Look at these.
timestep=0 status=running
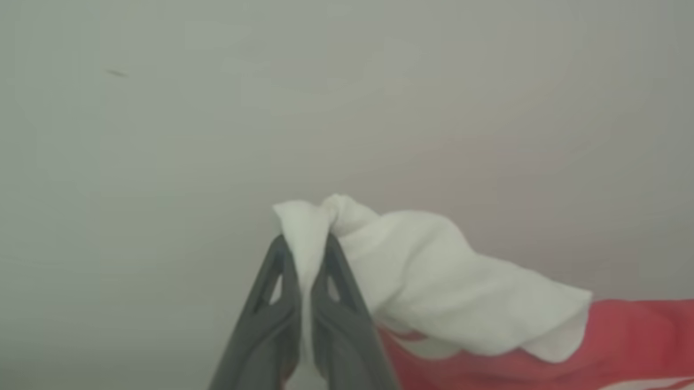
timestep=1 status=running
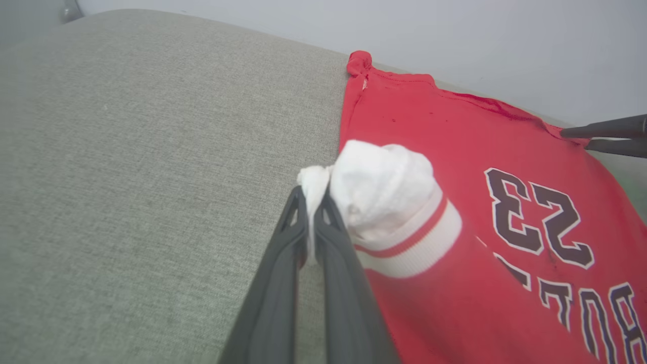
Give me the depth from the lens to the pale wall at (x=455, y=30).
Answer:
48.5 cm
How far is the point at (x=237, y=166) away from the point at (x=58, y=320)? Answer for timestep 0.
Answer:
22.0 cm
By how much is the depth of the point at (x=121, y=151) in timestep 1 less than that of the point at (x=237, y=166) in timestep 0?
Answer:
12.4 cm
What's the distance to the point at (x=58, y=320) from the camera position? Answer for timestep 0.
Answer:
35.1 cm
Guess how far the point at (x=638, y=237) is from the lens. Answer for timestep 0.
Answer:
34.1 cm
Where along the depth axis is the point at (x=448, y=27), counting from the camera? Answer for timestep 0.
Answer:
26.2 cm
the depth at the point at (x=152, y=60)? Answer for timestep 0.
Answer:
26.2 cm
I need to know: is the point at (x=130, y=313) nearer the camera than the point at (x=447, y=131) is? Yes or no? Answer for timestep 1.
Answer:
yes
